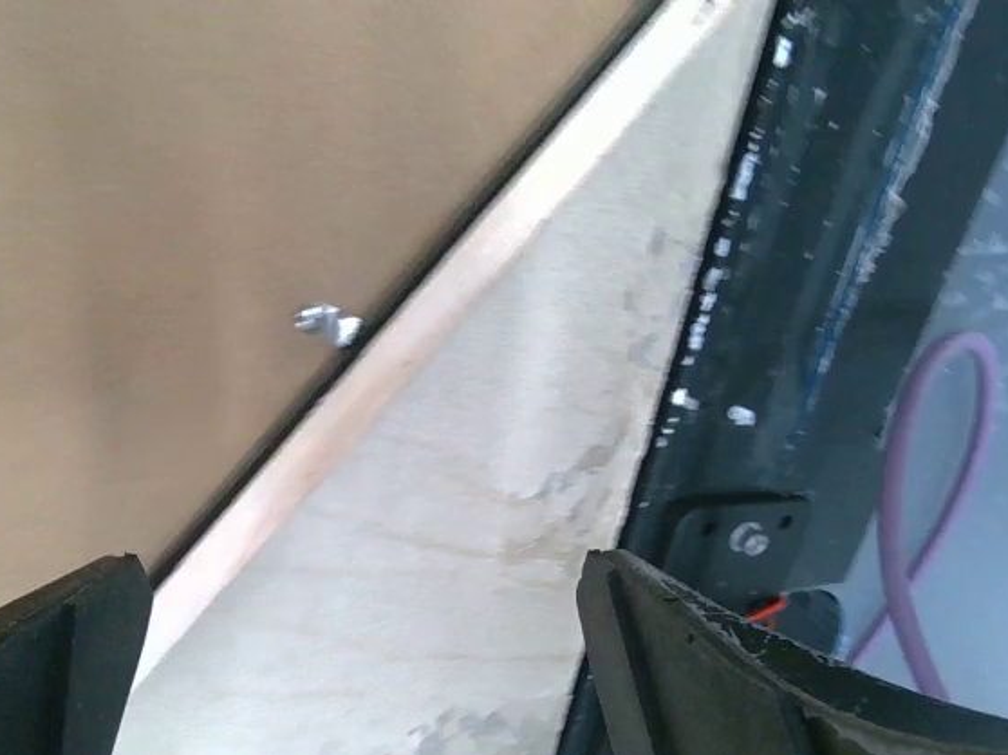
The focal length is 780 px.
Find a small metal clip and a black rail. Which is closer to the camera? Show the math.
Small metal clip: pixel (327, 324), depth ≈ 20.9 cm
Black rail: pixel (824, 235), depth ≈ 26.1 cm
Compare the depths: 20.9 < 26.1
Closer: small metal clip
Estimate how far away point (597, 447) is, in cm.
26.9
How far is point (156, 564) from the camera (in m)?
0.22
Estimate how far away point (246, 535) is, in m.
0.23
